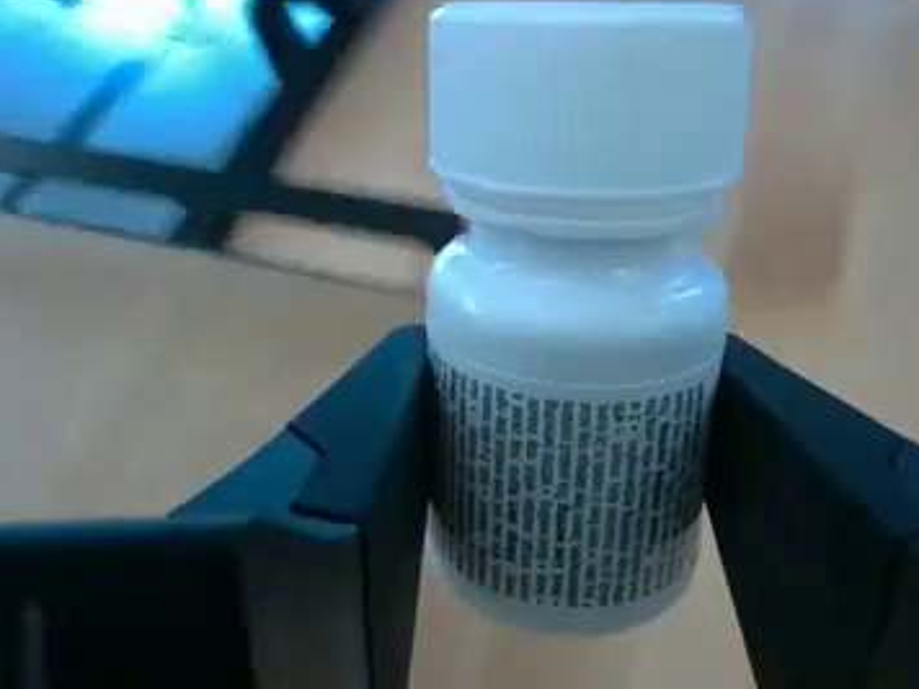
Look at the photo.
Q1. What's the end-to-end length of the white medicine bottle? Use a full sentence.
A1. From one end to the other, the white medicine bottle is roughly 0.073 meters.

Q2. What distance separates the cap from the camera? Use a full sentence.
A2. The estimated depth of the cap from the camera is 0.085 meters.

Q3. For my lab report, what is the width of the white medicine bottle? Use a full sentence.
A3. The estimated width of the white medicine bottle is 0.035 meters.

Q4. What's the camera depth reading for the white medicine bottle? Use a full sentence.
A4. The photo places the white medicine bottle at a depth of 0.091 meters.

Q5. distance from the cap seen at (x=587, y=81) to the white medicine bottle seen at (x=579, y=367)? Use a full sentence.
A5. distance from the cap to the white medicine bottle is roughly 0.031 meters

